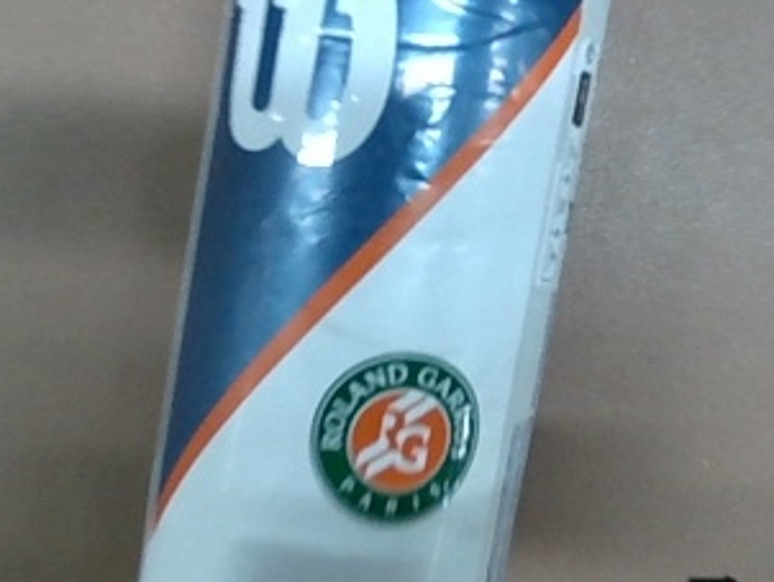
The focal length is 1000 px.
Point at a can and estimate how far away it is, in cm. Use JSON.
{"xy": [419, 3], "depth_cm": 15.5}
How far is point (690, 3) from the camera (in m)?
0.24
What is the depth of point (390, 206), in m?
0.16
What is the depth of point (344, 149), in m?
0.16
